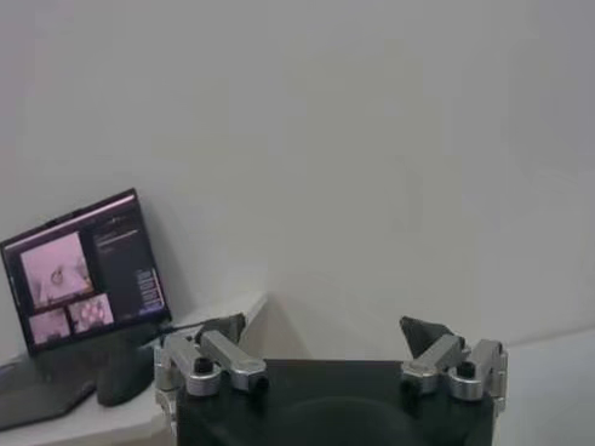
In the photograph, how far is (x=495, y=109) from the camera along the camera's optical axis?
595 mm

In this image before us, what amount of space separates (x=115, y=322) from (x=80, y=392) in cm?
25.8

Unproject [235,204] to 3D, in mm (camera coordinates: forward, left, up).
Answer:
(725, 111, 34)

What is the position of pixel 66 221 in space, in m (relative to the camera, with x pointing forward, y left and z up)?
(0.792, 0.455, 0.003)

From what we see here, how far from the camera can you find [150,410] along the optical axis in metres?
0.43

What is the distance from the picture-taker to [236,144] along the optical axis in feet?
2.32

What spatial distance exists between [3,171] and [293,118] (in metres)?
0.64

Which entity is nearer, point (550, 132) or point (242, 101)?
point (550, 132)

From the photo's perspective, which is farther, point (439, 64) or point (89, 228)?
point (89, 228)

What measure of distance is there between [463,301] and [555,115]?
31.7cm

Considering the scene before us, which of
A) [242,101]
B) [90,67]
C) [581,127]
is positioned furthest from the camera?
[90,67]

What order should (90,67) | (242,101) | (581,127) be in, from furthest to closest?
(90,67) → (242,101) → (581,127)

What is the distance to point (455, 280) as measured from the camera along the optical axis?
0.65 m

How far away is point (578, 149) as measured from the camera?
575 millimetres

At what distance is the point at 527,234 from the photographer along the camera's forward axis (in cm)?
61.1

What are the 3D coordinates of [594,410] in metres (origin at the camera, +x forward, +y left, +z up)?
(0.460, -0.354, -0.223)

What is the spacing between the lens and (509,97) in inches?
23.11

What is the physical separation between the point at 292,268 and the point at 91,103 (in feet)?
1.62

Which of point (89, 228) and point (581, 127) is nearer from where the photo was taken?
point (581, 127)

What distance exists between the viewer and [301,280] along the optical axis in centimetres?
71.8

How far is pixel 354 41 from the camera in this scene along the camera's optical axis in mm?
630

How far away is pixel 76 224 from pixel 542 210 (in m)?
0.83

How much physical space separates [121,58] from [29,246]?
0.42 m
